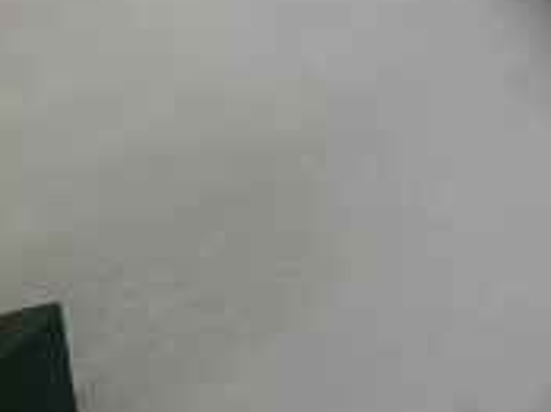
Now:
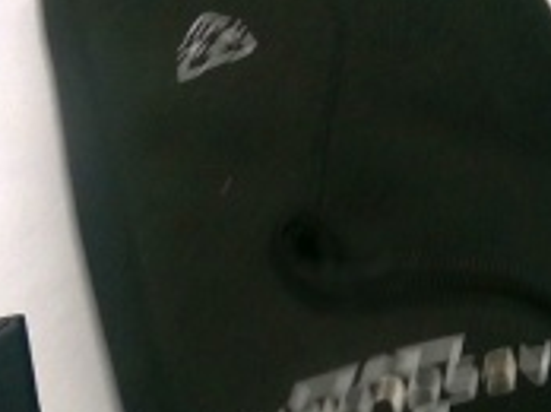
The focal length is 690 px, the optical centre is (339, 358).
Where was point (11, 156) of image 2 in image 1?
out of view
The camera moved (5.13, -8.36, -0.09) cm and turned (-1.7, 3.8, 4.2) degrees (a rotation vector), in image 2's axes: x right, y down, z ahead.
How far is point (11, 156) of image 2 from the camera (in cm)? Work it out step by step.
Same point in image 1: out of view, so can't triangulate
Estimated depth ≈ 15.7 cm
